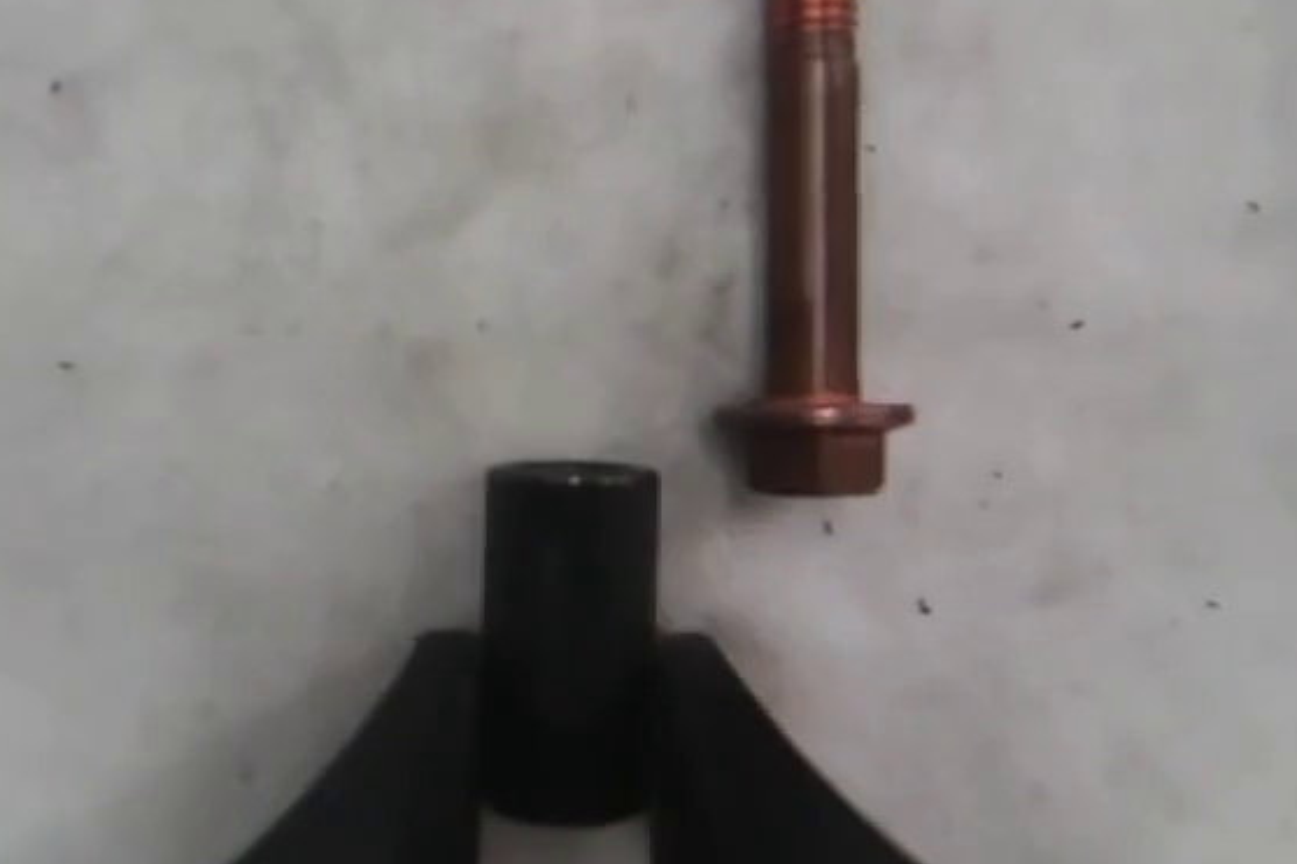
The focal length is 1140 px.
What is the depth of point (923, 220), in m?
0.136
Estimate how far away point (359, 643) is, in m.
0.126
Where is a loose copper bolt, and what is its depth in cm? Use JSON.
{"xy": [811, 196], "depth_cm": 12.1}
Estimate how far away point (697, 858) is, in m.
0.092
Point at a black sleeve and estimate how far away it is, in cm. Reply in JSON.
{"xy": [571, 595], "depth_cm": 10.8}
